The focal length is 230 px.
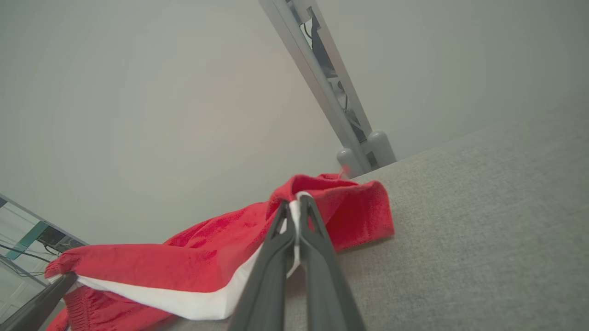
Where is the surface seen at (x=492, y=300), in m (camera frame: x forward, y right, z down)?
(0.117, 0.108, 0.074)

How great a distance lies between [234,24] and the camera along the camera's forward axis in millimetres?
363

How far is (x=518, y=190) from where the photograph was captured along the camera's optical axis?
15.5 centimetres

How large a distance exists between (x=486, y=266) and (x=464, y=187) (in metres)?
0.07

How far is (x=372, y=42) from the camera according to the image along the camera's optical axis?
1.211ft

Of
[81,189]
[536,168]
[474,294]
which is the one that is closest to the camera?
[474,294]

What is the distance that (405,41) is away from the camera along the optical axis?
0.36m

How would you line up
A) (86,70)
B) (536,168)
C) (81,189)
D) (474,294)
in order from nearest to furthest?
(474,294), (536,168), (86,70), (81,189)

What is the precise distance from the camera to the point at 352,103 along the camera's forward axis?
0.44 meters

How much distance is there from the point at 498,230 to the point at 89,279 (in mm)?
304

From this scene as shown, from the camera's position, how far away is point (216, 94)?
17.16 inches

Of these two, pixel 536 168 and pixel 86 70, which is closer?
pixel 536 168

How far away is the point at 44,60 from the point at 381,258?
2.133 ft

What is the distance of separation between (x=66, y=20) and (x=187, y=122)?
0.844 ft

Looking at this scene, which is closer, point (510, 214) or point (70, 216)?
point (510, 214)

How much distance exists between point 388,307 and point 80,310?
0.807ft

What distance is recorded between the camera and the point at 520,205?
0.480 ft

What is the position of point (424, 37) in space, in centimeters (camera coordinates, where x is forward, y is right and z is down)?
(35.6, 21.1, -20.3)

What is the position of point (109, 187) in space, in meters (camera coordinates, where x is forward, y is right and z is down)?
(0.604, -0.500, 0.063)

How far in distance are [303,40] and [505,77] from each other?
0.36m

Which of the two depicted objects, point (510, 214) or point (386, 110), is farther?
point (386, 110)

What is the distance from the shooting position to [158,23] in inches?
14.41

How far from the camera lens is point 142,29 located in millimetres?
372
